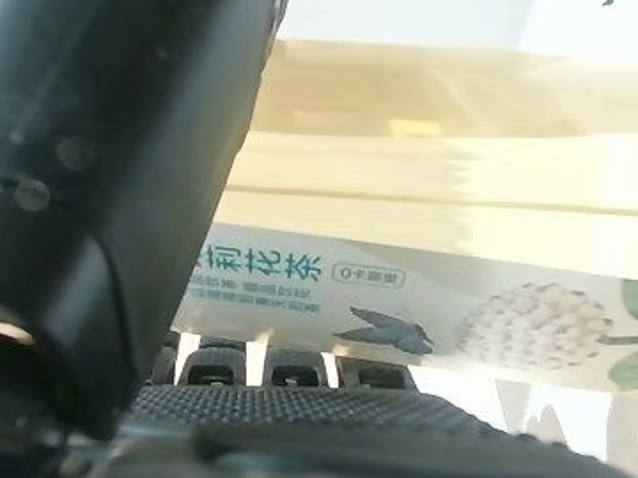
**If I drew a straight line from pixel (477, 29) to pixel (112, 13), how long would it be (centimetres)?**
Approx. 26.1 centimetres.

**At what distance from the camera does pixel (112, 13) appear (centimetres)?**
Approx. 5.8 centimetres.

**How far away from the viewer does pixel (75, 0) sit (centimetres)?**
Approx. 5.8 centimetres.

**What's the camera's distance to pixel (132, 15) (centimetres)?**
Approx. 5.9 centimetres.

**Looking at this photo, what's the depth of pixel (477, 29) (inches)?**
Approx. 11.3 inches.

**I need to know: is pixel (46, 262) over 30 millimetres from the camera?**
Yep.

